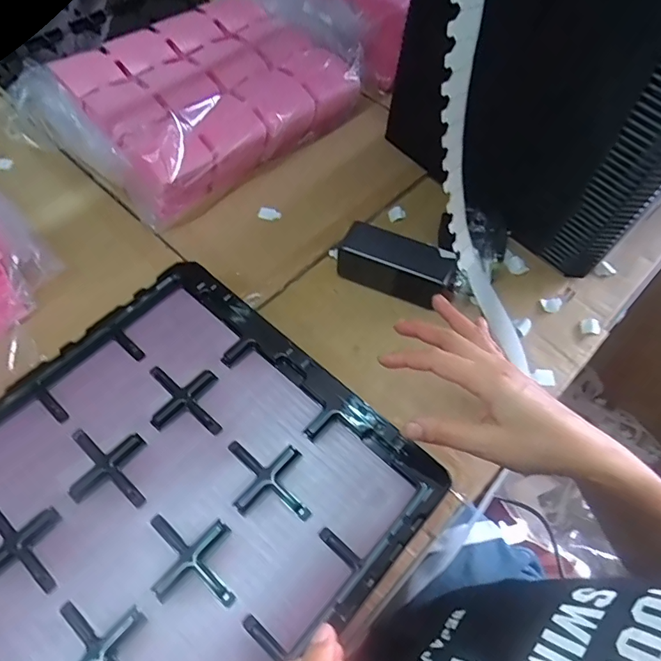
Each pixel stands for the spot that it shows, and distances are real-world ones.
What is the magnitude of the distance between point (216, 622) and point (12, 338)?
0.363 m

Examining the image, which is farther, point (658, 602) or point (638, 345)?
point (638, 345)

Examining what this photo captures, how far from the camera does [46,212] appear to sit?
588 mm

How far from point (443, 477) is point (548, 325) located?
10.09 inches

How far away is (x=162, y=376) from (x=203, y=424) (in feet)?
0.202

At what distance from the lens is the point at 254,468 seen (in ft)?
1.271

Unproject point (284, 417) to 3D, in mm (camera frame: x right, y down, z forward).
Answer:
(-41, 77, 409)

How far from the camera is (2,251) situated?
1.674 ft

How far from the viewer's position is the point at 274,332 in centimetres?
45.3

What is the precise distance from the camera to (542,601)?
0.297m

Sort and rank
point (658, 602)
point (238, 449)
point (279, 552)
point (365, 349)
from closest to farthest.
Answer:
point (658, 602) → point (279, 552) → point (238, 449) → point (365, 349)

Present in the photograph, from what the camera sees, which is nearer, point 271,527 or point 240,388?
point 271,527

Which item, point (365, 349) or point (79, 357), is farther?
point (365, 349)

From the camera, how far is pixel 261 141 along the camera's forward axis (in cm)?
60.6

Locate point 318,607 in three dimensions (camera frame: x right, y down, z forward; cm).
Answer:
(-0.9, 20.5, 33.8)

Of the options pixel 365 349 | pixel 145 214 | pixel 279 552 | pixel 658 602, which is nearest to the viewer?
pixel 658 602

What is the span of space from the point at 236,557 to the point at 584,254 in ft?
1.685

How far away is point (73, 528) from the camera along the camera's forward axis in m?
0.359

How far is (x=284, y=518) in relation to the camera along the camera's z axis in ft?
1.213

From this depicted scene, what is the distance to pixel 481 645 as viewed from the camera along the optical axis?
29.9 cm

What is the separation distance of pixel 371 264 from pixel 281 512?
28.8 cm

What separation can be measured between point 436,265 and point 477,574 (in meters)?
0.340

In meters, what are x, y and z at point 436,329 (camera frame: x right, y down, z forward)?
(0.087, 0.000, 0.391)
